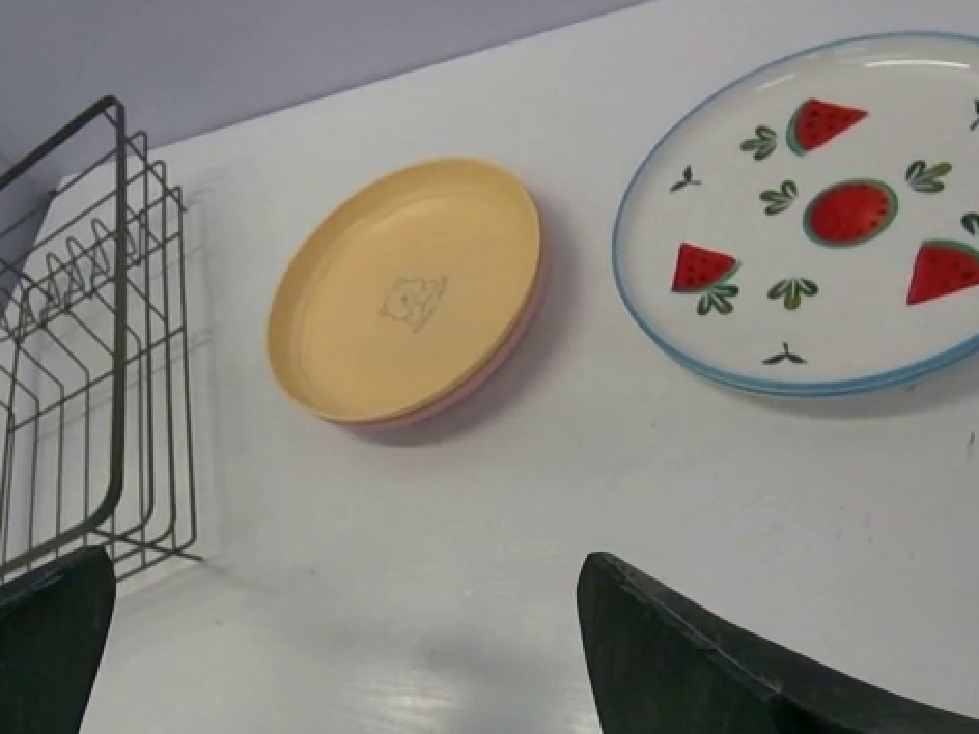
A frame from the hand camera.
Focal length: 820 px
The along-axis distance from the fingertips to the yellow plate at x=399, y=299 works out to 14.1 inches.
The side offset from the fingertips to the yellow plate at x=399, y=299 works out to 0.8 inches to the right.
